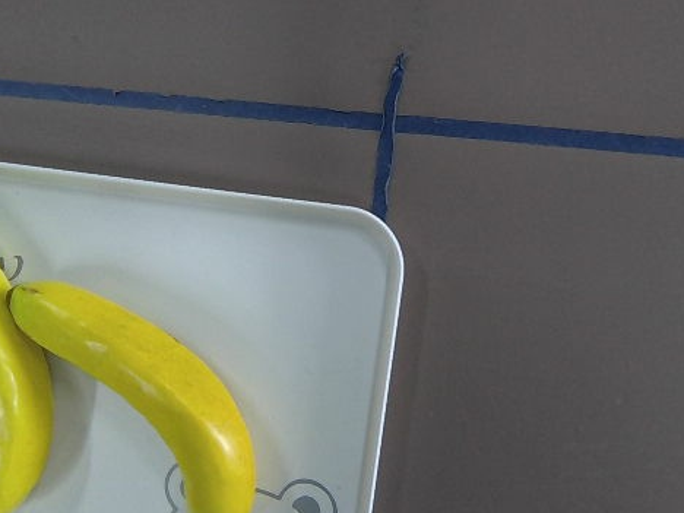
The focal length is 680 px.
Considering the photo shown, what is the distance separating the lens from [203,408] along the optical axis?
0.375 metres

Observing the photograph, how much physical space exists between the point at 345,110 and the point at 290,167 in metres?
0.046

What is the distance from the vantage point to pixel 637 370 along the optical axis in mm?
356

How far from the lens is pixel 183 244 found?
40.6 cm

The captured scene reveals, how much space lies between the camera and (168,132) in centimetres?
40.7

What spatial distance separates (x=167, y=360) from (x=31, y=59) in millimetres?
205

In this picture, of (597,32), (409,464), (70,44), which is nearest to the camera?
(597,32)

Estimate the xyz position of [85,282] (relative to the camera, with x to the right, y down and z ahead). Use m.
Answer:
(-0.154, 0.015, 0.421)

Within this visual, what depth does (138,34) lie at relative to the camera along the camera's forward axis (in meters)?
0.408

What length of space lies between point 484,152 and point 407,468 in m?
0.181

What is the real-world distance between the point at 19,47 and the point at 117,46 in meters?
0.065

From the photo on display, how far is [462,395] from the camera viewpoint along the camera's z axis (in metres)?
0.376

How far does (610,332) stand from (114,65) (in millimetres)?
325

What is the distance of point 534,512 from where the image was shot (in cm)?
37.1

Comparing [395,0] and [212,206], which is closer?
[395,0]

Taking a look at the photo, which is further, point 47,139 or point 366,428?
point 47,139

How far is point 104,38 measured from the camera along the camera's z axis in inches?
16.25

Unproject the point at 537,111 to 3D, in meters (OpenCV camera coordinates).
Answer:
(0.106, -0.079, 0.361)

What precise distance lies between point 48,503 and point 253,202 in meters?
0.225

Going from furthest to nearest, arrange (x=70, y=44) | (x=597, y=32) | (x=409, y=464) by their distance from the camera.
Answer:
(x=70, y=44) → (x=409, y=464) → (x=597, y=32)

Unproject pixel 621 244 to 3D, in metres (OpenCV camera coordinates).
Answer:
(0.150, -0.006, 0.355)

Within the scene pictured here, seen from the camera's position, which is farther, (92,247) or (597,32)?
(92,247)

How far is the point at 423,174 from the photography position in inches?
14.80
